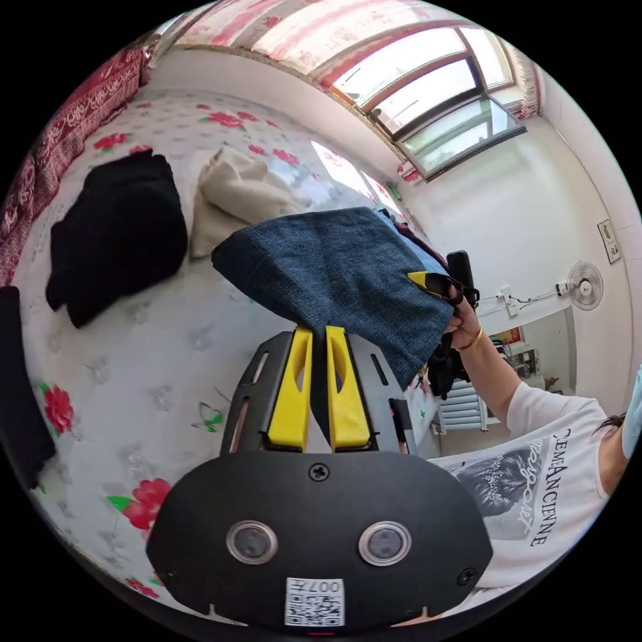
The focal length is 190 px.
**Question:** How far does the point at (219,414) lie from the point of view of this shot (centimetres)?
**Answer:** I'd say 23.2 centimeters.

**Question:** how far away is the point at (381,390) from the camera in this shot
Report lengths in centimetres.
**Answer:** Estimated at 7.9 centimeters.

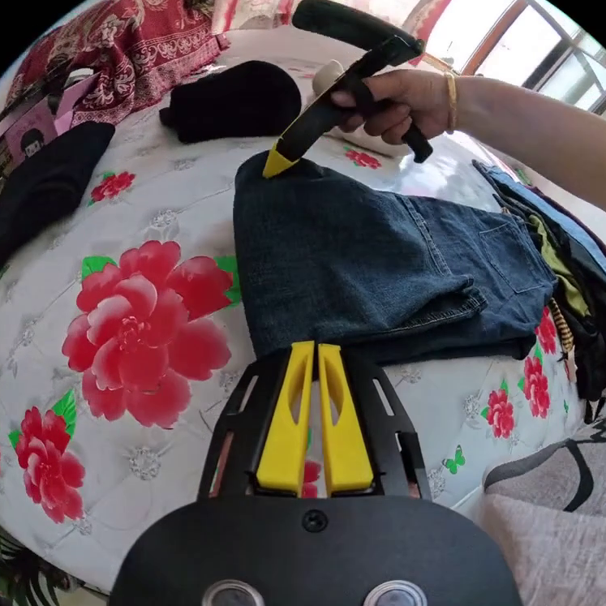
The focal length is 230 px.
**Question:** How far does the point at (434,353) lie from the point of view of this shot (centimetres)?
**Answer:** I'd say 25.2 centimeters.

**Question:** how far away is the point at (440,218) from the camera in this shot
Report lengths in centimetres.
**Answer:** Estimated at 38.0 centimeters.

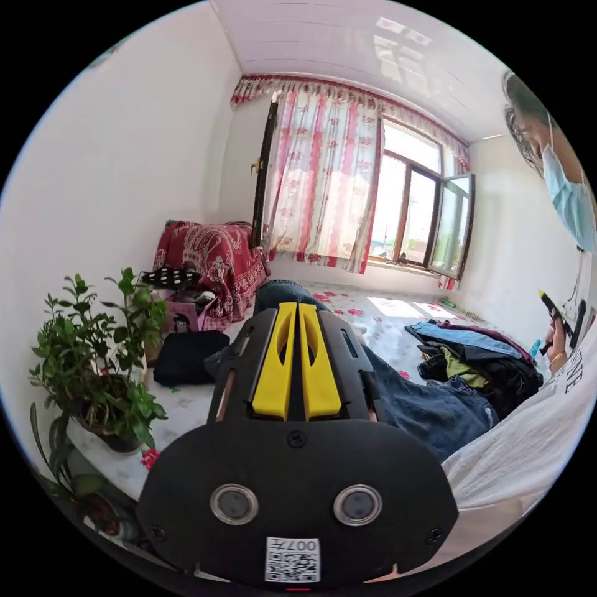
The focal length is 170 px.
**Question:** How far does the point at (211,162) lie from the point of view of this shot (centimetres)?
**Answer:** I'd say 126.5 centimeters.

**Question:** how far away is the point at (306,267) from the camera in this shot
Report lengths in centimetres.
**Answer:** Estimated at 195.5 centimeters.

